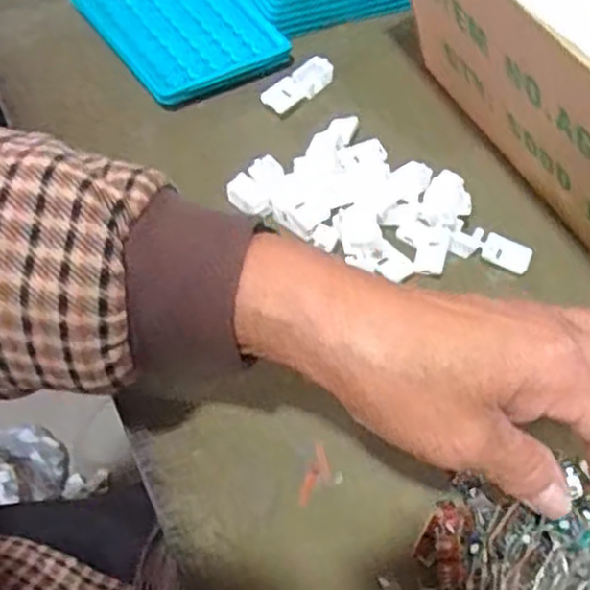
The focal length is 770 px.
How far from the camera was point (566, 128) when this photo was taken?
0.367m

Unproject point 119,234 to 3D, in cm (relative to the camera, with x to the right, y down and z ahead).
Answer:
(-5.8, -2.0, 26.7)

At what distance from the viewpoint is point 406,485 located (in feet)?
1.161

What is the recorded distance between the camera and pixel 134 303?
272mm

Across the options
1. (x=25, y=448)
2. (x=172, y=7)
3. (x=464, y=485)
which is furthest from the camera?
(x=25, y=448)

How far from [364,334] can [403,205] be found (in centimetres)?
20.2

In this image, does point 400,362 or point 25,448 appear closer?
point 400,362

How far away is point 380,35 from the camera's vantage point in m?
0.557

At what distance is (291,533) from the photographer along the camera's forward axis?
33.6 centimetres

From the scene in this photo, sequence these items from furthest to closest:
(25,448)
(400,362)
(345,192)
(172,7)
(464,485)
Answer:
1. (25,448)
2. (172,7)
3. (345,192)
4. (464,485)
5. (400,362)

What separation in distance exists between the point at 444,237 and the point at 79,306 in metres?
0.230

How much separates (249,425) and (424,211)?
166 mm

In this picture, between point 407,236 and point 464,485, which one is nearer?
point 464,485

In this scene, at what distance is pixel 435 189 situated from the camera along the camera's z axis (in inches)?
17.65

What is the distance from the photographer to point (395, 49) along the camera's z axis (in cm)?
55.4

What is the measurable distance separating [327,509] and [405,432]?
97mm

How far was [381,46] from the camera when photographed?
0.553 meters

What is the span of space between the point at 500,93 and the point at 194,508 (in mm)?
269

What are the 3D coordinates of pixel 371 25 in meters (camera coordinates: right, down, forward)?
(0.055, -0.190, 0.558)

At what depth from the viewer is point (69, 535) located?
0.513 meters

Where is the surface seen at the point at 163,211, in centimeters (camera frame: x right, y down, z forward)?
(-4.7, -3.0, 28.6)

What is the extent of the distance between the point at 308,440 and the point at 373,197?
0.151m

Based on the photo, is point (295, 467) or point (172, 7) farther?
point (172, 7)
